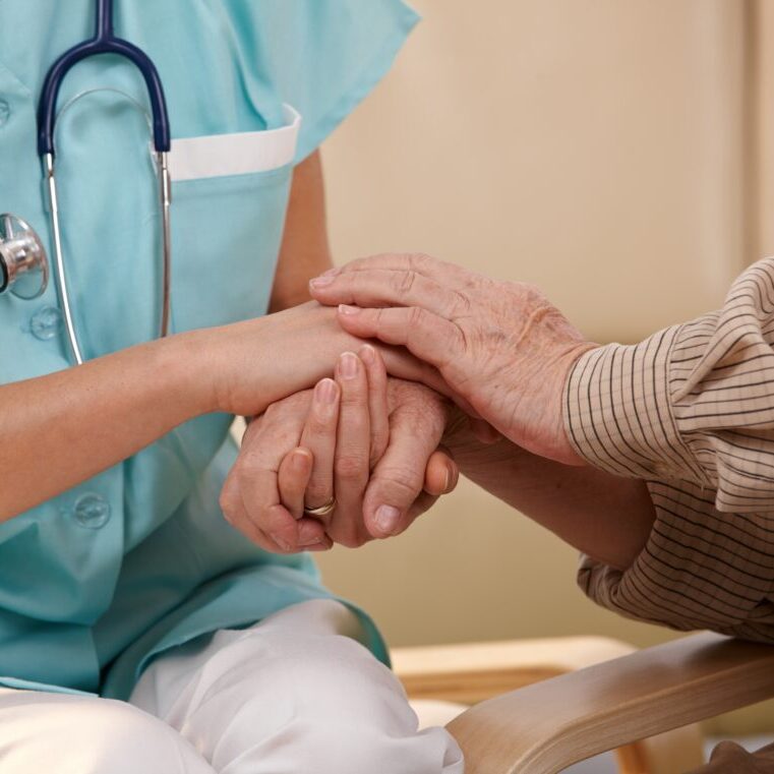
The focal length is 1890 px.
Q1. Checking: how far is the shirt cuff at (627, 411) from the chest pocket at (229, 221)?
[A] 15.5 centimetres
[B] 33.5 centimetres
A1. B

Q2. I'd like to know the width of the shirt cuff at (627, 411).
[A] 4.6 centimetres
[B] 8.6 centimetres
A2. B

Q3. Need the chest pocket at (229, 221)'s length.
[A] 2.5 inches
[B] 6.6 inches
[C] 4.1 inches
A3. B

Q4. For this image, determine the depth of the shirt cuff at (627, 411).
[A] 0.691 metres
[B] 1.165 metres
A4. B

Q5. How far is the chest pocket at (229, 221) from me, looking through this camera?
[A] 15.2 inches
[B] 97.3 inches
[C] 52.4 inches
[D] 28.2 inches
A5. C

